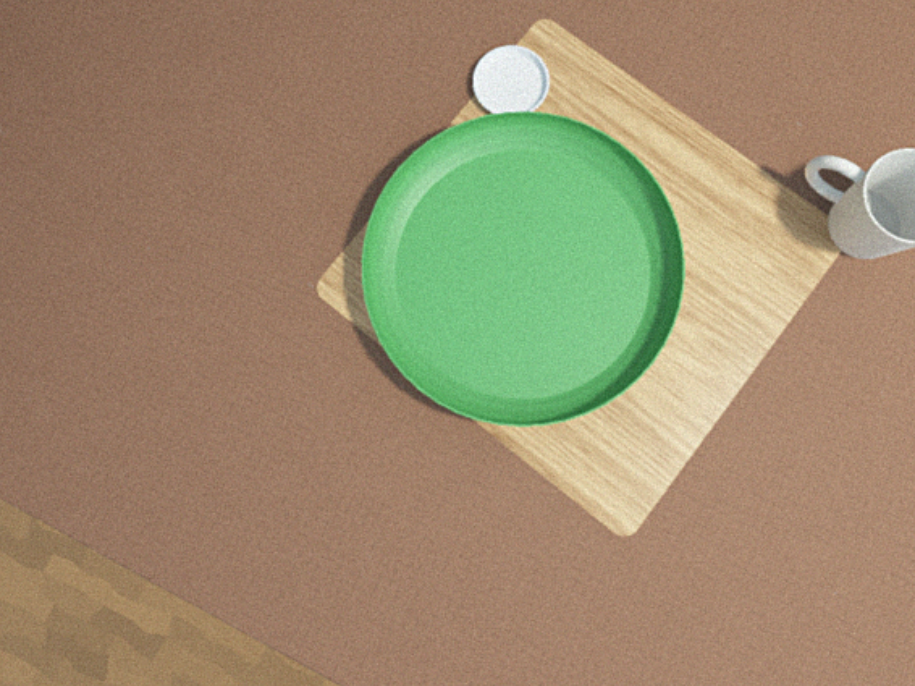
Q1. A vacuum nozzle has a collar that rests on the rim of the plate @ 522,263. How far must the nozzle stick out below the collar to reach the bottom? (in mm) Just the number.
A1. 28

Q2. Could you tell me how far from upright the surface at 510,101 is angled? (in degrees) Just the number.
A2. 90

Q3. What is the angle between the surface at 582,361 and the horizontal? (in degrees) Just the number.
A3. 0

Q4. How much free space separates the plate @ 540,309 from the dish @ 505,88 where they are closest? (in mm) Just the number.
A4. 13

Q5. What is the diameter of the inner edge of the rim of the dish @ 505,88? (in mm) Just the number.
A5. 64

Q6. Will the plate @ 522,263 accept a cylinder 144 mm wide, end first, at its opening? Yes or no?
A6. Yes.

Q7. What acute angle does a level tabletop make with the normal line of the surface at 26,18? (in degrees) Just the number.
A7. 90

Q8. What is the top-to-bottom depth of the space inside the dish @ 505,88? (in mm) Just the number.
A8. 8

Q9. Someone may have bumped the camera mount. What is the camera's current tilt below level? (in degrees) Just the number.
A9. 82

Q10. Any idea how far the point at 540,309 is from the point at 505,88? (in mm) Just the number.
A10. 203

